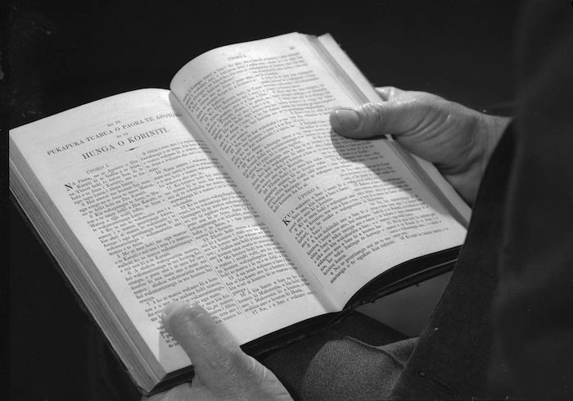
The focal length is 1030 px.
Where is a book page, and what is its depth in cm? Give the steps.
Position in the image: (158, 222)
Edge pixels: (45, 119), (276, 330)
Size in the image = sqrt((276 - 45)^2 + (330 - 119)^2) = 313 px
Actual size: about 19.6 cm
Distance from the camera = focal length * actual size / size in the image = 1030 * 19.6 / 313 = 64.5 cm
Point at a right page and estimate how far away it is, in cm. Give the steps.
Position in the image: (313, 161)
Edge pixels: (212, 51), (403, 259)
Size in the image = sqrt((403 - 212)^2 + (259 - 51)^2) = 282 px
Actual size: about 18.9 cm
Distance from the camera = focal length * actual size / size in the image = 1030 * 18.9 / 282 = 69.0 cm
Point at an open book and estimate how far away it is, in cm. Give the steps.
Position in the image: (232, 200)
Edge pixels: (23, 210), (458, 197)
Size in the image = sqrt((458 - 23)^2 + (210 - 197)^2) = 435 px
Actual size: about 27.9 cm
Distance from the camera = focal length * actual size / size in the image = 1030 * 27.9 / 435 = 66.1 cm
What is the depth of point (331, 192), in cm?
66.7
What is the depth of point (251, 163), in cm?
67.4
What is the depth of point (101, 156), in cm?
66.2
